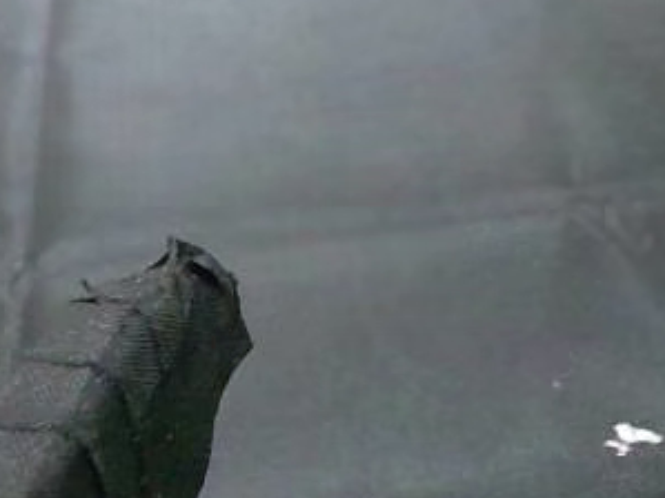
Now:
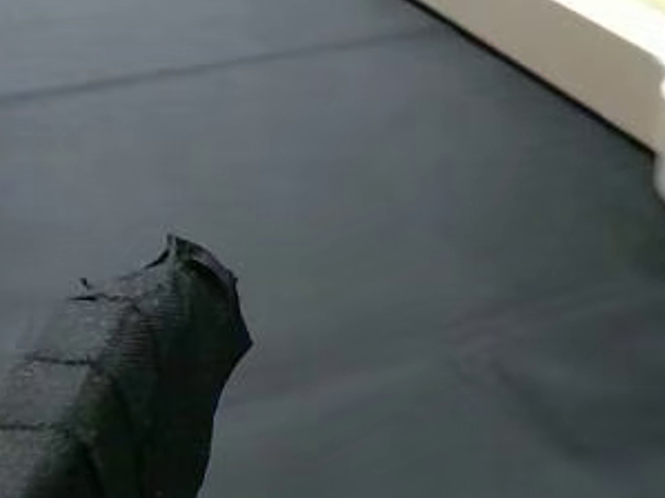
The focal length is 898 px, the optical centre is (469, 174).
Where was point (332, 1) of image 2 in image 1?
out of view
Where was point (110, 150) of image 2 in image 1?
out of view
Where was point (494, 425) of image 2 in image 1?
[652, 303]
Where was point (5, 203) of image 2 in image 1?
out of view
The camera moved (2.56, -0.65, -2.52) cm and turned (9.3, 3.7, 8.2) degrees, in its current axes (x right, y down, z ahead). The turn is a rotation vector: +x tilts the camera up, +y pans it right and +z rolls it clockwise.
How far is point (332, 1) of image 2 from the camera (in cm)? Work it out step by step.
Same point in image 1: out of view, so can't triangulate
Depth by eye ≈ 44.2 cm
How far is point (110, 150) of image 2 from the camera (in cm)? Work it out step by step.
Same point in image 1: out of view, so can't triangulate
Depth by eye ≈ 31.8 cm
